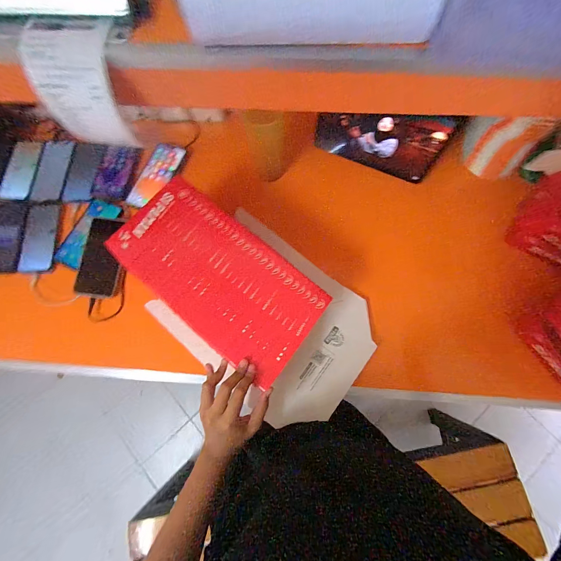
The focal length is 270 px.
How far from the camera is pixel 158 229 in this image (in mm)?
458

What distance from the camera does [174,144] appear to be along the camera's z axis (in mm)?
629

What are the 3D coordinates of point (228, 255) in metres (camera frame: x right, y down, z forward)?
(-0.086, -0.042, 0.447)

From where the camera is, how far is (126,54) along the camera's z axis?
28.1cm

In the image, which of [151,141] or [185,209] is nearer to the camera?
[185,209]

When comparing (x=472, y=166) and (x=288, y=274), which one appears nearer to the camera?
(x=288, y=274)

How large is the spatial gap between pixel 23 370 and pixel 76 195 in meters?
0.376

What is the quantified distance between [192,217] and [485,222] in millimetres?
610

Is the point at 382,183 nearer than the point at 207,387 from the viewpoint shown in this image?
No

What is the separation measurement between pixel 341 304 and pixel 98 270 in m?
0.499

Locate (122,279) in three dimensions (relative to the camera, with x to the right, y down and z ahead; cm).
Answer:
(-33.3, -0.2, 57.0)

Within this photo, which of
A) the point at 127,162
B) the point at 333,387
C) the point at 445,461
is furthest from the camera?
the point at 445,461

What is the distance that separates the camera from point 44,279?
1.872ft

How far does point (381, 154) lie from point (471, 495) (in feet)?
3.499

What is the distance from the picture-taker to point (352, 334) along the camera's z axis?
1.689ft

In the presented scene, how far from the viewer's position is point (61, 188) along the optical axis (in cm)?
61.0

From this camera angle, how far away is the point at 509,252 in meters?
0.558

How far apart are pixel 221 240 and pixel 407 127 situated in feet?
1.325

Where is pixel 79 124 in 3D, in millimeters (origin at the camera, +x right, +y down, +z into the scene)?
(-234, -182, 315)

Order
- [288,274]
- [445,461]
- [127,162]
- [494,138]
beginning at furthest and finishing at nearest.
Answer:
[445,461] → [127,162] → [494,138] → [288,274]

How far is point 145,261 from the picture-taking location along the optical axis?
0.444 m

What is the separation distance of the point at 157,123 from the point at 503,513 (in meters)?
1.423

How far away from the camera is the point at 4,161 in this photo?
62.8 centimetres
